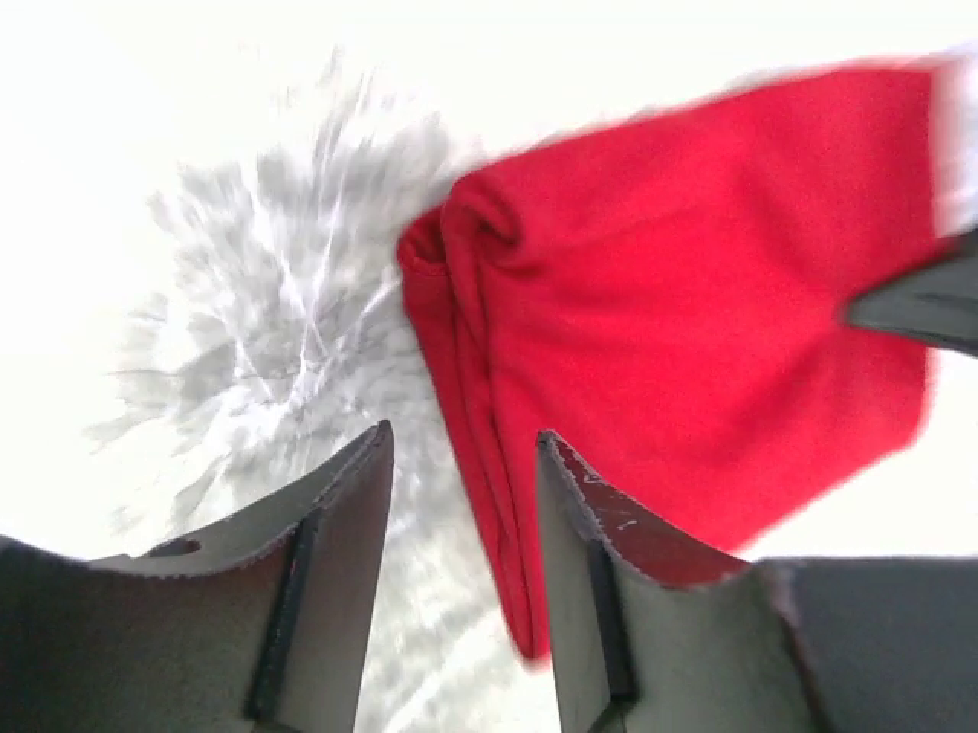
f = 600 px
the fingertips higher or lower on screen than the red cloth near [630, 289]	Lower.
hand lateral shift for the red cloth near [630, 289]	6.3 cm right.
